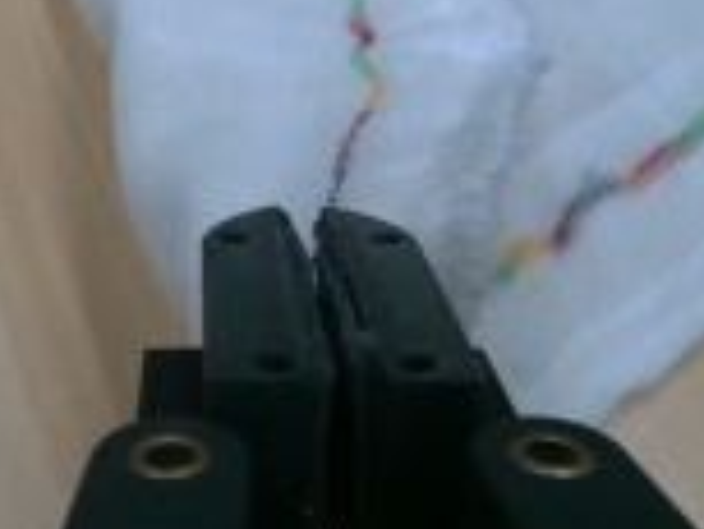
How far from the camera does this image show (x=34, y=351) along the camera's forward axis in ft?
0.518

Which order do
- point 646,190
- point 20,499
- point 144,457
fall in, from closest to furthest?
point 144,457, point 20,499, point 646,190

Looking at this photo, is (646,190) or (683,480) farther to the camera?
(646,190)

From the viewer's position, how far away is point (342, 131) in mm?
170

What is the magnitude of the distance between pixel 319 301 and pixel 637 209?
4.44 inches

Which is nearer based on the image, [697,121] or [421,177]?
[421,177]

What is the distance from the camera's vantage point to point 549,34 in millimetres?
208

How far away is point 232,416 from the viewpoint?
7.6cm

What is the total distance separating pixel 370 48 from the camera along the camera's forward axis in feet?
0.593

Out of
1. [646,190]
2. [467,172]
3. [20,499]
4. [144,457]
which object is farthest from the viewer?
[646,190]

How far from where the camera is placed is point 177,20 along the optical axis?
175mm

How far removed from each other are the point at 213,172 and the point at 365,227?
5.6 cm

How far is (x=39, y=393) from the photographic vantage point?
155 mm

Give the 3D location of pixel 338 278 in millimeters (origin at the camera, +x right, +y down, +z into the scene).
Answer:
(-2, 1, 98)

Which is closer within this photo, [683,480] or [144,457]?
[144,457]

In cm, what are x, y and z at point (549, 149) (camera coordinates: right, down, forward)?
(3.7, -2.2, 19.6)

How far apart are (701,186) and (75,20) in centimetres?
12.4

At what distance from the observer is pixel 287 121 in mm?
169

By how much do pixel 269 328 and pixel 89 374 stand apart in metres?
0.083

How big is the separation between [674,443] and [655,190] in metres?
0.049

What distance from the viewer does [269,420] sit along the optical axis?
0.251 feet

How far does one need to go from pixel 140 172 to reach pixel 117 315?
0.94 inches

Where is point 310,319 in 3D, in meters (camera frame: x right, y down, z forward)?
(-0.004, 0.005, 0.090)
